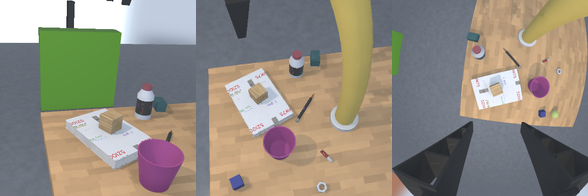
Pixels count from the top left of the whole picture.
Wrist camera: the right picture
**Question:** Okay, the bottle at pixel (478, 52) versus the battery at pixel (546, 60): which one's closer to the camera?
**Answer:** the bottle

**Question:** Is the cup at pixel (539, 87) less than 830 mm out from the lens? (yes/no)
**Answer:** yes

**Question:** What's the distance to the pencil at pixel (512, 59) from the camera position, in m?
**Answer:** 0.426 m

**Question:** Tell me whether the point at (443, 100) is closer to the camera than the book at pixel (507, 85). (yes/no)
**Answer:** no

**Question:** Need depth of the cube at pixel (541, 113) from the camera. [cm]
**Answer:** 45.9 cm

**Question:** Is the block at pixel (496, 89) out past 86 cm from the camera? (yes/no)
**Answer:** no

